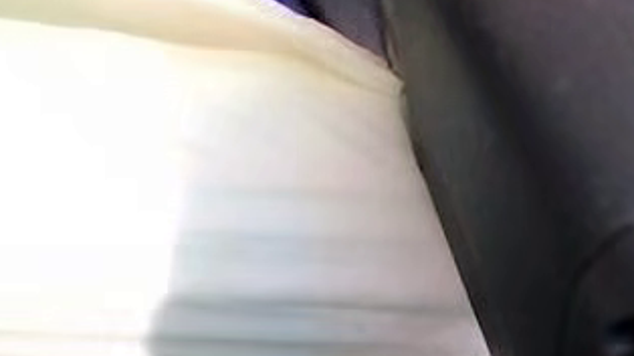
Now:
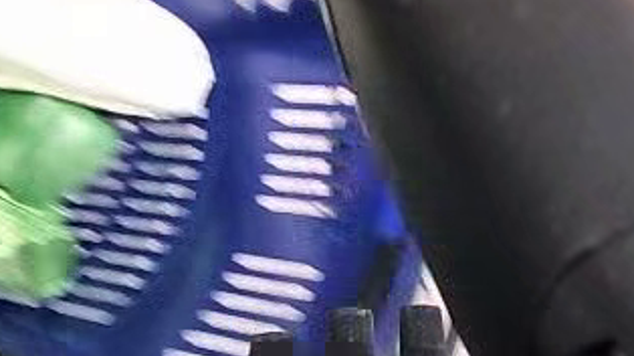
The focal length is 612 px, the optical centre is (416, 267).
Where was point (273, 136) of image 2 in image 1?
hidden
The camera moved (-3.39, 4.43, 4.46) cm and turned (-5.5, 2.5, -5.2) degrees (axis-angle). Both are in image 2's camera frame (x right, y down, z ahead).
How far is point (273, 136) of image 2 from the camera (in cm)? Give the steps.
Match in image 1: hidden, so can't triangulate
Depth by eye ≈ 37.0 cm
